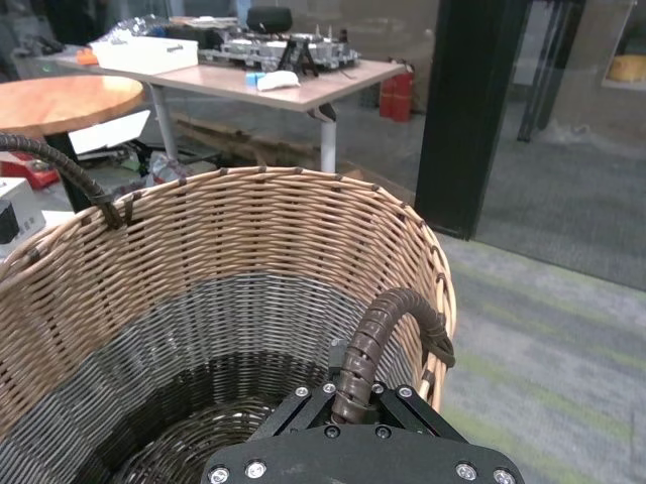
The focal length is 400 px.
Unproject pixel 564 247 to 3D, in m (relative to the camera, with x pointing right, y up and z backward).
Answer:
(1.013, -0.014, -1.655)

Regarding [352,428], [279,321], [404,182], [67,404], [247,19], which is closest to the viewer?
[352,428]

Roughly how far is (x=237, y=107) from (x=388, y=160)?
1.167 m

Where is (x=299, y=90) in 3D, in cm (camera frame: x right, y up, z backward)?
(-7.5, 48.9, -126.1)

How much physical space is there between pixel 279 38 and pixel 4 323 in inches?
56.74

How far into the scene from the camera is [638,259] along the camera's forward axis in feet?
4.994

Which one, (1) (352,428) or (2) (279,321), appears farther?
(2) (279,321)

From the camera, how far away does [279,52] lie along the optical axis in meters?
1.412

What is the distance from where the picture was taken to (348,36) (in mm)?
1728

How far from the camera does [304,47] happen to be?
1344 mm

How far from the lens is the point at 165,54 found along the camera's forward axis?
148.8cm

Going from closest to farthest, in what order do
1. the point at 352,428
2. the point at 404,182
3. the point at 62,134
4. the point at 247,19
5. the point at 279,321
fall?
the point at 352,428, the point at 279,321, the point at 62,134, the point at 247,19, the point at 404,182

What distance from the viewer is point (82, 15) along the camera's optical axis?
9.290 ft

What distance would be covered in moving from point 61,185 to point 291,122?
4.659 ft

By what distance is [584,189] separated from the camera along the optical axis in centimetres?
150.5

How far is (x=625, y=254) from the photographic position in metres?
1.537

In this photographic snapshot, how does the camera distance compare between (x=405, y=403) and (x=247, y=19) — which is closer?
(x=405, y=403)

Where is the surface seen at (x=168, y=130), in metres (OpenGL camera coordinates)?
(-0.850, 0.625, -2.176)

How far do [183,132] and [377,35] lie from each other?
5.384 feet

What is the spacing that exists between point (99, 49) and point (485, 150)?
1.609m

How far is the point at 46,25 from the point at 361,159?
2.805 metres

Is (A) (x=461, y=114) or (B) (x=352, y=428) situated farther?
(A) (x=461, y=114)

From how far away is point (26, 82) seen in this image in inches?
53.93
